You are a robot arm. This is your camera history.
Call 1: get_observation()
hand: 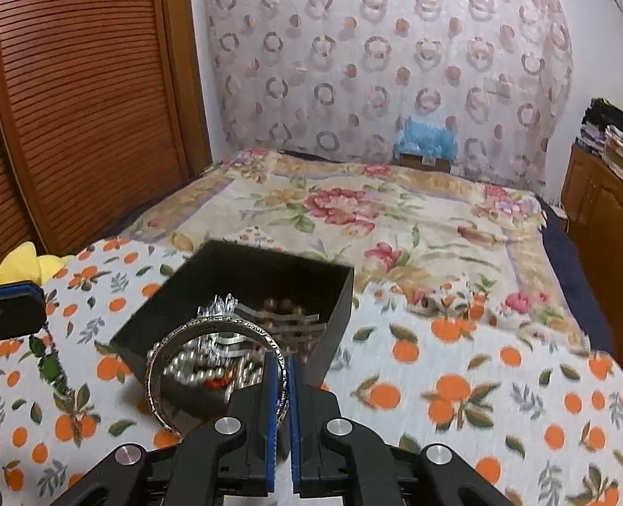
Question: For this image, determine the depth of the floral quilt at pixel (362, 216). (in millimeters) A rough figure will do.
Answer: 991mm.

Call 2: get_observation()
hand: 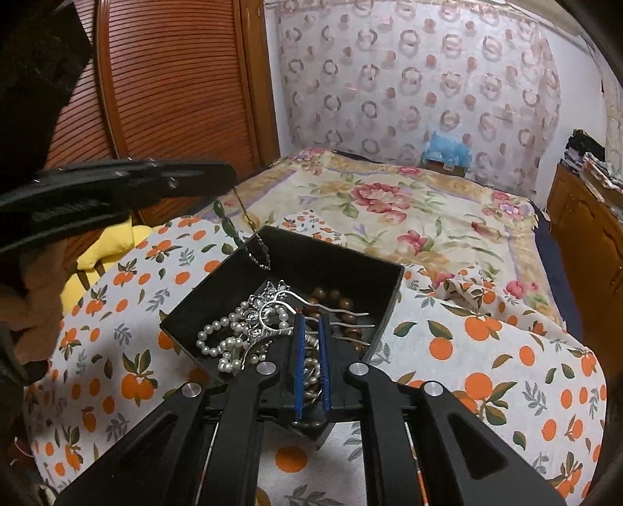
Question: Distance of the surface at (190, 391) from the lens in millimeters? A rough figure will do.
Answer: 62mm.

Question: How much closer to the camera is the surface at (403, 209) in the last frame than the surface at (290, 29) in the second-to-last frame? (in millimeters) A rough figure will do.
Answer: 777mm.

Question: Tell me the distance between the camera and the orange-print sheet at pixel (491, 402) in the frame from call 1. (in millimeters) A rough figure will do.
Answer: 187mm.

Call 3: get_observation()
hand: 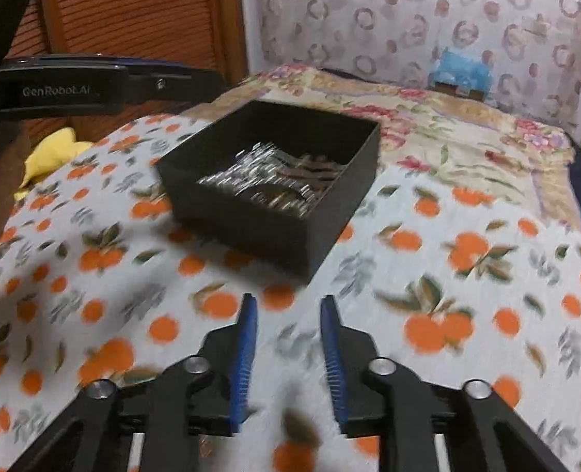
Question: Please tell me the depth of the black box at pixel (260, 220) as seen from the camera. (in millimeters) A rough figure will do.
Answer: 181mm.

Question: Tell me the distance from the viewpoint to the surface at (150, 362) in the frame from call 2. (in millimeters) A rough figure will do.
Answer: 176mm.

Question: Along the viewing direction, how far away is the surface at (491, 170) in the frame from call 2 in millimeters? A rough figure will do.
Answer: 1346mm.

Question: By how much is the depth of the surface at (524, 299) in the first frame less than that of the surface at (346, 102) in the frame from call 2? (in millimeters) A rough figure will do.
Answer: 943mm.

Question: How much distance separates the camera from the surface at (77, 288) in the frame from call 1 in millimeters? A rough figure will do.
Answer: 306mm.

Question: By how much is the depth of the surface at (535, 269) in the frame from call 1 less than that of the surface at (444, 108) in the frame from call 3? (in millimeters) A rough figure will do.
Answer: 298mm.

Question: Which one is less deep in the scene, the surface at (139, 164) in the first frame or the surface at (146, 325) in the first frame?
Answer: The surface at (146, 325) in the first frame.

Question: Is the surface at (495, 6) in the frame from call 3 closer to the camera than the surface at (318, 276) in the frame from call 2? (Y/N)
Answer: N.

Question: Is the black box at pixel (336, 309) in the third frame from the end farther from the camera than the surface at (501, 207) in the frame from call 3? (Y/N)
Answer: N.

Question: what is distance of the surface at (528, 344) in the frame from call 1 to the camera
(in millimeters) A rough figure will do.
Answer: 222mm.

